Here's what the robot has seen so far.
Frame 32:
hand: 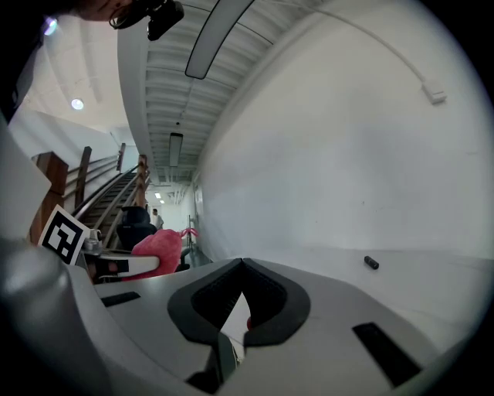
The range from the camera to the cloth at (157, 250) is 0.174 m.
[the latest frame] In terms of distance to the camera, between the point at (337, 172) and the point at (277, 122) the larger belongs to the point at (277, 122).
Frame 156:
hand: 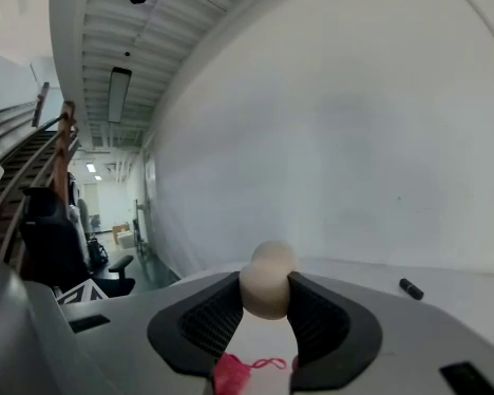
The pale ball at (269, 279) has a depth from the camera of 0.096 m.
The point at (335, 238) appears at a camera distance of 0.494 m.
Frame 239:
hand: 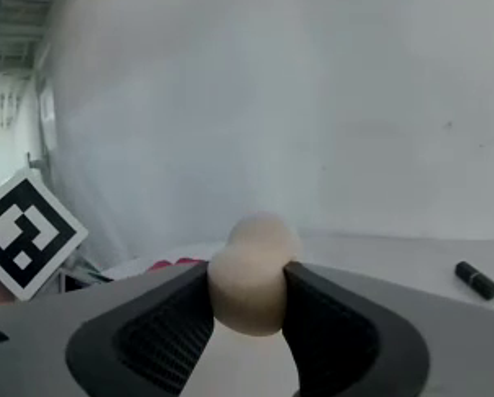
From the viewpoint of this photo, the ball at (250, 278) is 0.106 m away.
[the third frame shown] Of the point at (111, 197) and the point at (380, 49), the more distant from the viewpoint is the point at (111, 197).
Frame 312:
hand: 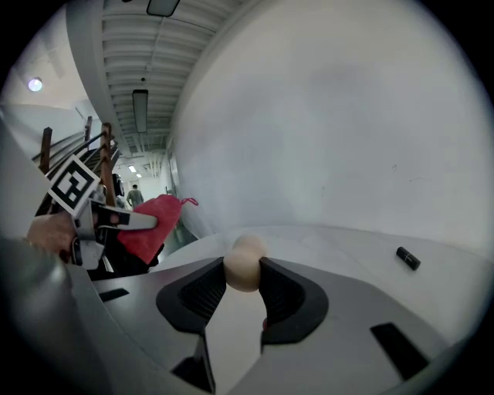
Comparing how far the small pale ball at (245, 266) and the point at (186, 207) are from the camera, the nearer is the small pale ball at (245, 266).
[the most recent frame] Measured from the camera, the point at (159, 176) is 4.177 m away.
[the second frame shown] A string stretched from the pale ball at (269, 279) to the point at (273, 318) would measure 0.030 m.
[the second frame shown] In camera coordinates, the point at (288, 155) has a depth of 0.606 m.
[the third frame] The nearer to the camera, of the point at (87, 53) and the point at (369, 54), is the point at (369, 54).
